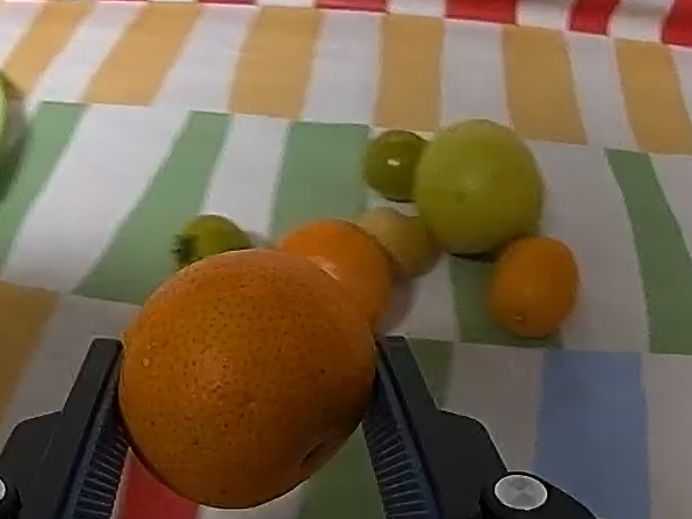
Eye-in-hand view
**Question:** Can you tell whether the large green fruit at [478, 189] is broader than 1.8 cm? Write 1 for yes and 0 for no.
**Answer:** 1

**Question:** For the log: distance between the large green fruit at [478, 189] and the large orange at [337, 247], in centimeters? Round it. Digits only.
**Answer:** 6

